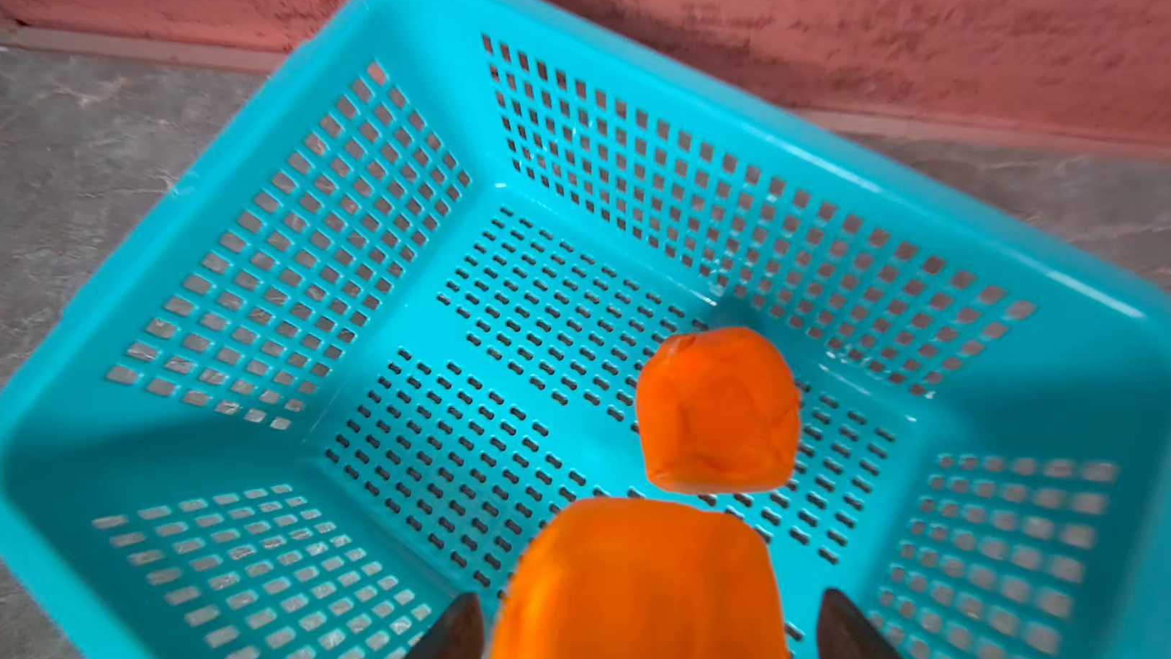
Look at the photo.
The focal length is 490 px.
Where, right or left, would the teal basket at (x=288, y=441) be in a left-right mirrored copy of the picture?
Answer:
Right
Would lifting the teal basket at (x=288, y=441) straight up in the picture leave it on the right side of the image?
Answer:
No
